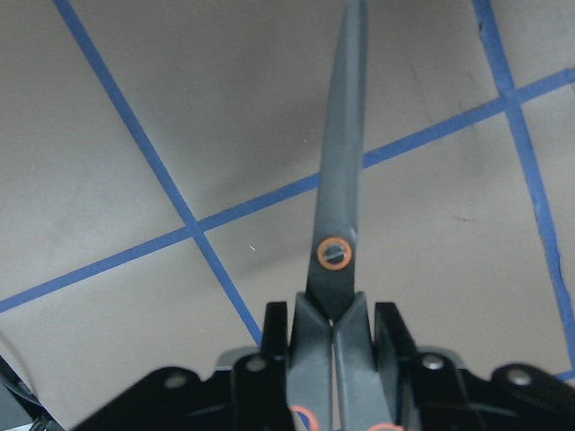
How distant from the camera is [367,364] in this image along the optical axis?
135 millimetres

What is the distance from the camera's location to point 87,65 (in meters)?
0.311

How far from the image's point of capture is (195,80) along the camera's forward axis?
0.306 meters

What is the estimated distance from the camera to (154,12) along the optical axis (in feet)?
0.958

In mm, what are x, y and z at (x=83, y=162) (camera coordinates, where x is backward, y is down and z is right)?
(-339, -40, -152)

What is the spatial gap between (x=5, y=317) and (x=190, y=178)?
22.9cm

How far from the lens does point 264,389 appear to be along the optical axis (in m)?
0.095

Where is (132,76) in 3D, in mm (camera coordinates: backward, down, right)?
(-309, -95, -105)

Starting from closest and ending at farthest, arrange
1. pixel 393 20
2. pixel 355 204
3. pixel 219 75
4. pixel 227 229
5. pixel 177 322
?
pixel 355 204, pixel 393 20, pixel 219 75, pixel 227 229, pixel 177 322

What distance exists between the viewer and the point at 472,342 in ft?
1.175

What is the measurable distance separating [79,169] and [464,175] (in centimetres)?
28.1

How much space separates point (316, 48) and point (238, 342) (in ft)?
0.806

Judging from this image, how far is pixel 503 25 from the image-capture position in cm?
26.9

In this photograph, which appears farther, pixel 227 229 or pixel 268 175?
pixel 227 229

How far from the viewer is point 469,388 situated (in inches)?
4.09

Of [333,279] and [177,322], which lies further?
[177,322]

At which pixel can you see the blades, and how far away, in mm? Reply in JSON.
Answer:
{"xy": [340, 183], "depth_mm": 143}

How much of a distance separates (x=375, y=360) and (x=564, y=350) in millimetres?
299
